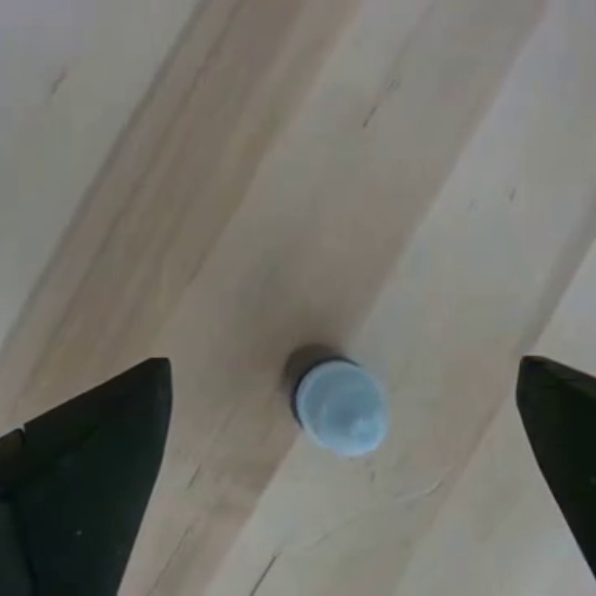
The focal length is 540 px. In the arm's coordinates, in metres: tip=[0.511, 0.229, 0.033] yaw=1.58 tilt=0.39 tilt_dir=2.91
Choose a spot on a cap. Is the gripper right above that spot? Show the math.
Cap: at (341, 406)
Spot straight below the gripper: (359, 387)
Error right in the image ≈ -0.004 m
Error up in the image ≈ -0.002 m
Image right, in the arm's axes = (cos(yaw), sin(yaw)) = (cos(1.58), sin(1.58)) = (-0.009, 1.000)
Image up, in the arm's axes = (-sin(yaw), cos(yaw)) = (-1.000, -0.009)
Move = error right · image right + error up · image up = -0.004 · (-0.009, 1.000) + (-0.002) · (-1.000, -0.009) = (0.002, -0.004) m
Target = tip + move = (0.511, 0.229) + (0.002, -0.004) = (0.513, 0.225) m
Distance to move = √(0.002² + (-0.004)²) = 0.004 m
Lined up (within 0.02 m)? 0.004 < 0.02, so yes
